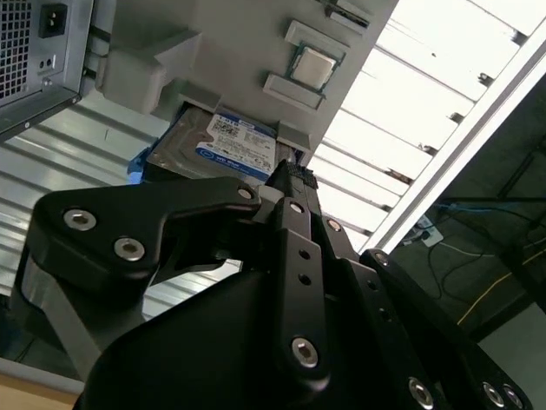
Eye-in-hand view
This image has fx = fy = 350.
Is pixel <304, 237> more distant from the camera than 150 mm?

no

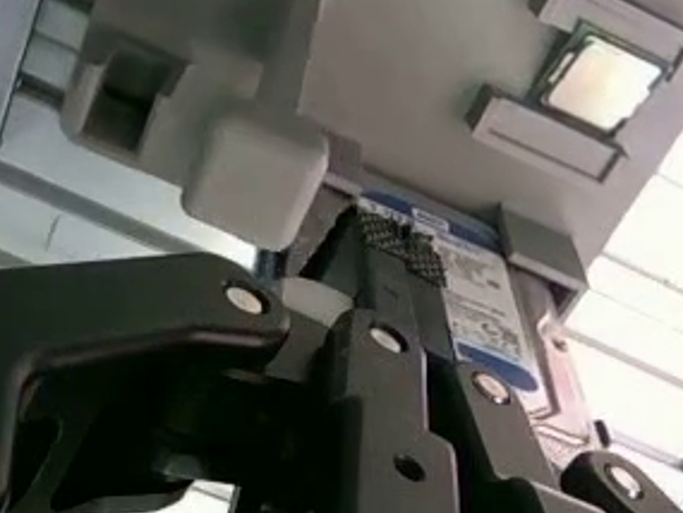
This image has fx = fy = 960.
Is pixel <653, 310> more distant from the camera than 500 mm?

no

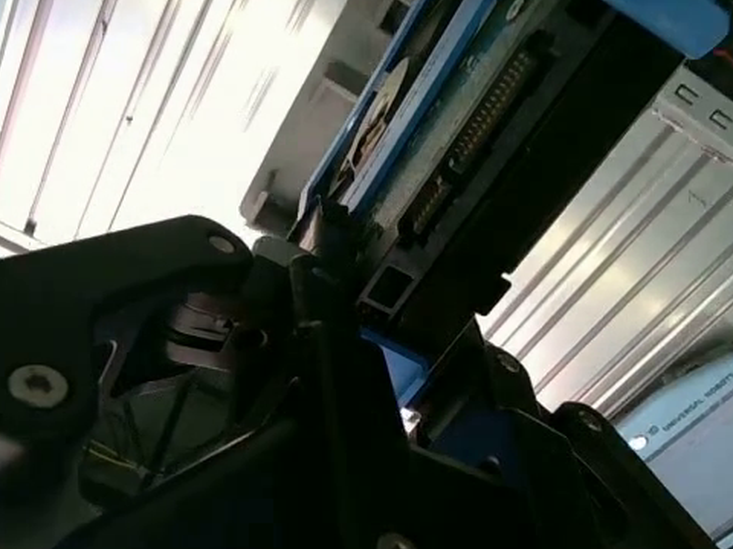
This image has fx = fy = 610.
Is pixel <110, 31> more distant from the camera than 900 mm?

no

